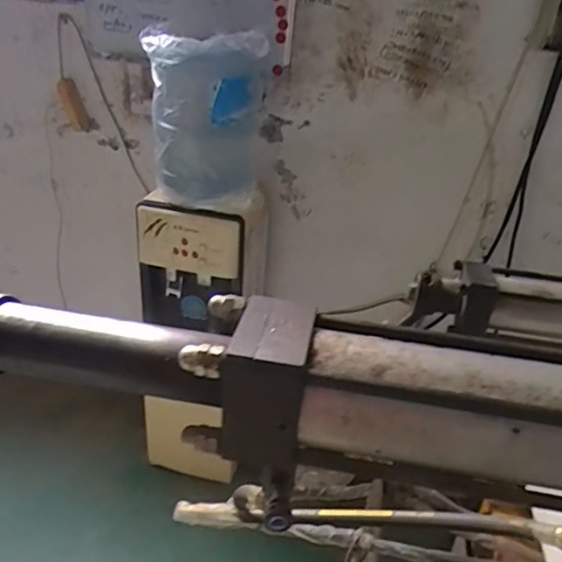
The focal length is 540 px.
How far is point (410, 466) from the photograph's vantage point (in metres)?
0.420

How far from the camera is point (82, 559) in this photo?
163.6cm

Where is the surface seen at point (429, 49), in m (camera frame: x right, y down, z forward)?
(0.397, -0.618, 1.453)

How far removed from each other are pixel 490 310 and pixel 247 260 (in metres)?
1.010

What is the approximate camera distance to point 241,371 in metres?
0.403

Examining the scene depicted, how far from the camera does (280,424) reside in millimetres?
408

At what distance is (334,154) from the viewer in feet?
5.145

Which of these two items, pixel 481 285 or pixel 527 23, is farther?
pixel 527 23

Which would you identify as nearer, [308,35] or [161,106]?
[161,106]

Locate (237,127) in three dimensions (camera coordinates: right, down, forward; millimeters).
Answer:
(-110, -391, 1389)

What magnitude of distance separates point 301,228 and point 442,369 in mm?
1337

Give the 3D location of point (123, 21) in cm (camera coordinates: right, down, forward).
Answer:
(-43.6, -71.9, 150.8)

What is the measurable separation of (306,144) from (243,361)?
1289 mm

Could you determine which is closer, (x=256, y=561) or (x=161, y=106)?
(x=161, y=106)

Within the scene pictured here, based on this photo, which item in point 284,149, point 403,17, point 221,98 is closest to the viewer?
point 221,98

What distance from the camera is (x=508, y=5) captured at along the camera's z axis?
1.385 metres

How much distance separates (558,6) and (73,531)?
6.568 feet

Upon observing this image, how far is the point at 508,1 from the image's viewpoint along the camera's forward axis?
1.379 m

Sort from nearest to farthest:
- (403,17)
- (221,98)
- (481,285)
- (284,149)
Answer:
(481,285), (221,98), (403,17), (284,149)

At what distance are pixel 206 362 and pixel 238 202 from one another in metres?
1.136

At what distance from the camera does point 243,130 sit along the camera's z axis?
1409 millimetres

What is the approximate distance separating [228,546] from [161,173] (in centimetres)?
110.6

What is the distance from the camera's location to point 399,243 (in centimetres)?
172.5
